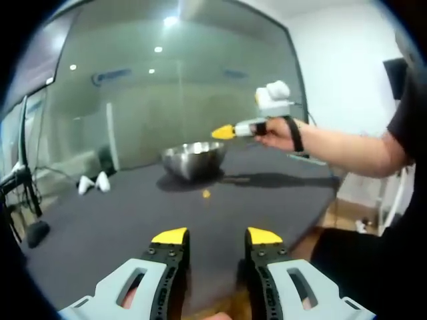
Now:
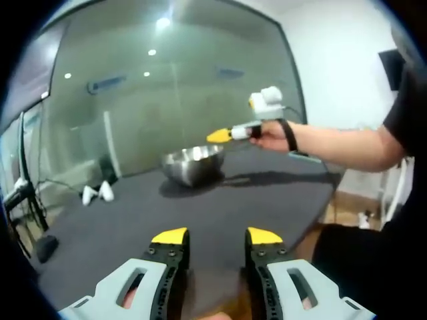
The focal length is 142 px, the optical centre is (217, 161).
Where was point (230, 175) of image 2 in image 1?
[230, 173]
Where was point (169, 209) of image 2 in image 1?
[165, 202]
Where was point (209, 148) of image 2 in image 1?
[211, 144]
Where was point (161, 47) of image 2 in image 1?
[167, 45]
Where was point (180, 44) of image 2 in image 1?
[187, 42]
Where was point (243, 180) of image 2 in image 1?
[243, 179]
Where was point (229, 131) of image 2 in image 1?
[233, 128]
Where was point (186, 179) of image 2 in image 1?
[185, 172]
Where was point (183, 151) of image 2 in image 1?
[184, 145]
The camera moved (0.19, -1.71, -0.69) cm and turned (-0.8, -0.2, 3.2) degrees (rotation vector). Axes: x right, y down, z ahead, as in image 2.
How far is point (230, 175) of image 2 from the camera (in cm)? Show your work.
In image 1: (230, 173)
Lens distortion: small
Corrected for the turn = (230, 173) rotated by (0.8, 0.2, -3.2) degrees = (231, 170)
Shift in y = 170 - 175 = -5 px, too small to triangulate
Depth ≈ 43.8 cm
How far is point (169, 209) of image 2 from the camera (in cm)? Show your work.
In image 1: (165, 202)
Lens distortion: too large to triangulate
Depth ≈ 29.1 cm
